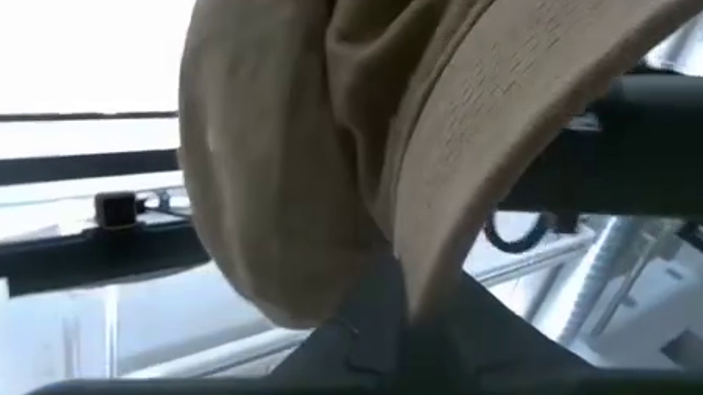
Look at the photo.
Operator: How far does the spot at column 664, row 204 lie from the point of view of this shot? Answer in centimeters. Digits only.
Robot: 18.1
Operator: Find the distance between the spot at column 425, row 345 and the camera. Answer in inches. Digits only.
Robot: 3.3
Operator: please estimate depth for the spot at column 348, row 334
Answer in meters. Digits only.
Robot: 0.068
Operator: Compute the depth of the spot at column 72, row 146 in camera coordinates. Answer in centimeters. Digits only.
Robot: 102.3
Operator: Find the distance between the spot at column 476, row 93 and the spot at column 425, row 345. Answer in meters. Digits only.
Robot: 0.045
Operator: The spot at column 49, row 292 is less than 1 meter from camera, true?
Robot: Yes.
